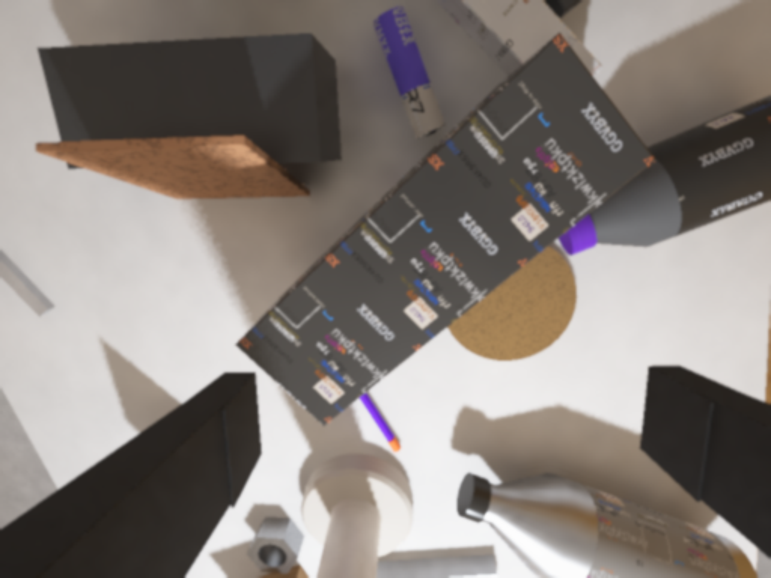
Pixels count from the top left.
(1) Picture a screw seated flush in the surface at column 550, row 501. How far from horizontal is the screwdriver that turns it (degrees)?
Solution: 18
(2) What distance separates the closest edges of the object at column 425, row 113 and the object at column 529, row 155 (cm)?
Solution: 0.5
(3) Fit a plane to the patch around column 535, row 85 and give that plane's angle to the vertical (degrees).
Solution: 90
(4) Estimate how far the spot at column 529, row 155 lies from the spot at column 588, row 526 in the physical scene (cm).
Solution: 24.7
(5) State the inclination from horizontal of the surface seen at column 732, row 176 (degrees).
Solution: 3
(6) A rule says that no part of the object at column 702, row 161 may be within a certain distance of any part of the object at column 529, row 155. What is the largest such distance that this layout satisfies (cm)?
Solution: 1.5
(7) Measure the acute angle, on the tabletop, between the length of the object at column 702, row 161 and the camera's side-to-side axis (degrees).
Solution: 24
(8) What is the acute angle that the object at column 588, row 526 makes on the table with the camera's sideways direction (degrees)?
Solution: 20
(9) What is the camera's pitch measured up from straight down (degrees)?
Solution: 19
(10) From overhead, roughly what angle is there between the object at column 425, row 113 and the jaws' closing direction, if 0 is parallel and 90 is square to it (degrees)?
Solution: 68
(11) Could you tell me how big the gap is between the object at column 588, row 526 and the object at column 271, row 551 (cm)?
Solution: 14.5
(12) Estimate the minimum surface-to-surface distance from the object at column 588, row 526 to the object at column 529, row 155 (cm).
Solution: 12.6
